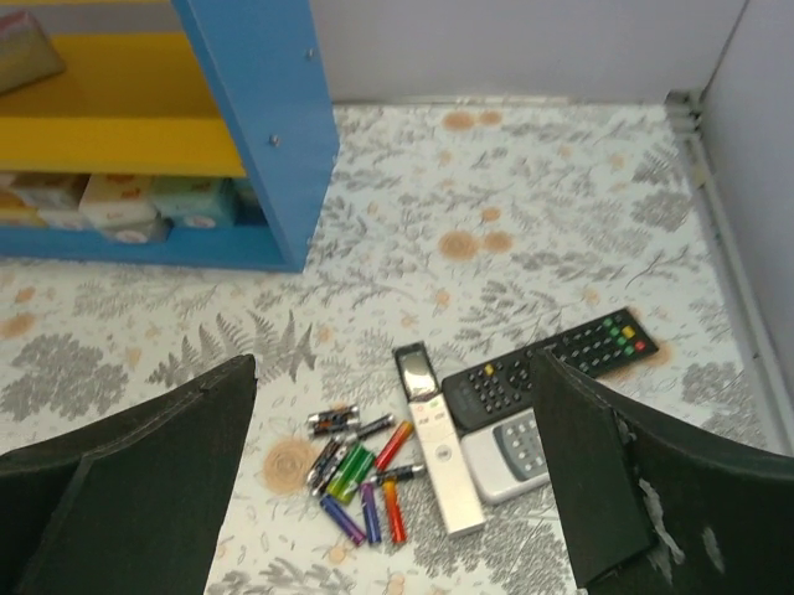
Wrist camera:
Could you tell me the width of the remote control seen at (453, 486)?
Something like 2.7 centimetres.
